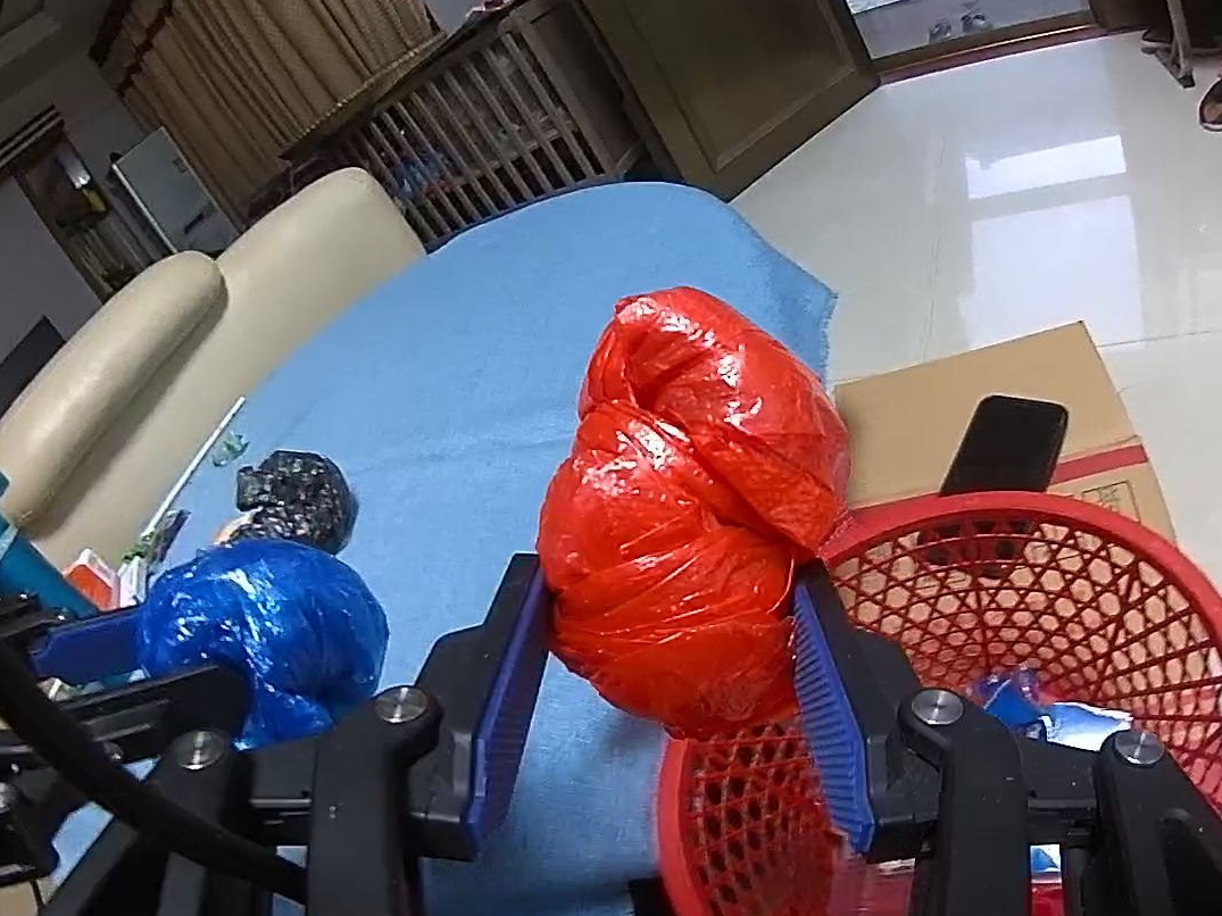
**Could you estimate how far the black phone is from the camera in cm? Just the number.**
45.2

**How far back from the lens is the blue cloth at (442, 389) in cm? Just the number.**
55.9

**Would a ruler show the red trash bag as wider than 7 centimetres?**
nope

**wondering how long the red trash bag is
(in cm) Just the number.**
7.6

